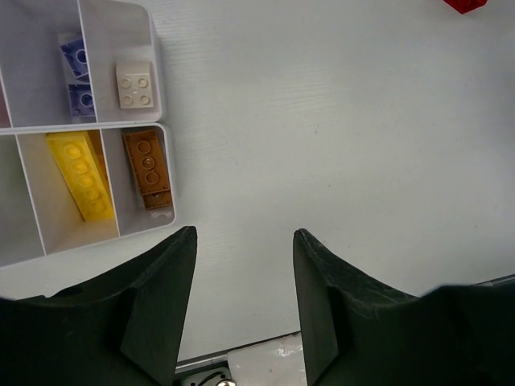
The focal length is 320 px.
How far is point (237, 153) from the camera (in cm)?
36.0
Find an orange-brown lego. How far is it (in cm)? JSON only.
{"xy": [143, 148], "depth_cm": 31.1}
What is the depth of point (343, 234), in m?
0.406
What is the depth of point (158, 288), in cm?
9.4
